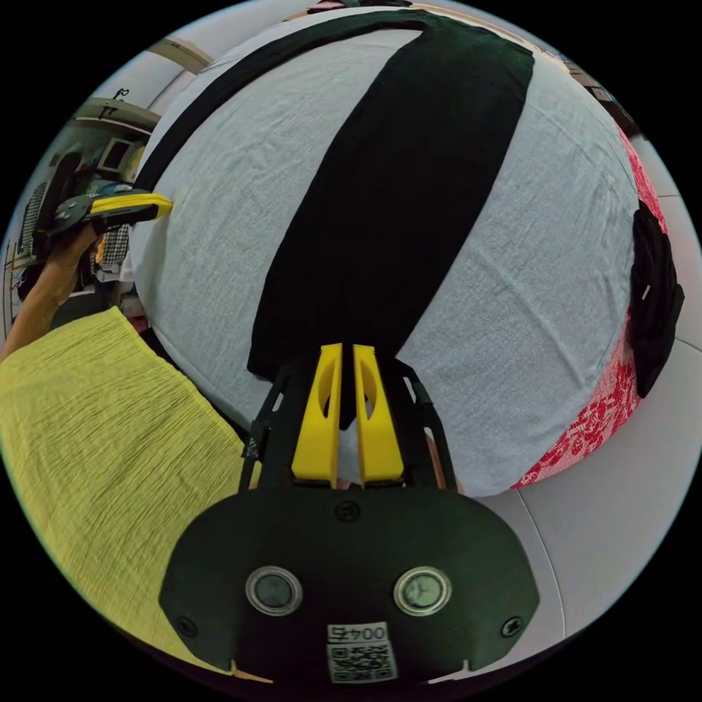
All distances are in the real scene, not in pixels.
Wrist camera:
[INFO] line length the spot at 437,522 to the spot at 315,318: 19 cm
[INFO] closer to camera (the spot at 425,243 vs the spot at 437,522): the spot at 437,522
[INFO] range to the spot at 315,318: 20 cm
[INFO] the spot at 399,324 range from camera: 19 cm
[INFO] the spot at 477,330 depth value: 17 cm
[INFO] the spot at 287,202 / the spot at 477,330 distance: 23 cm
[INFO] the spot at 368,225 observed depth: 17 cm
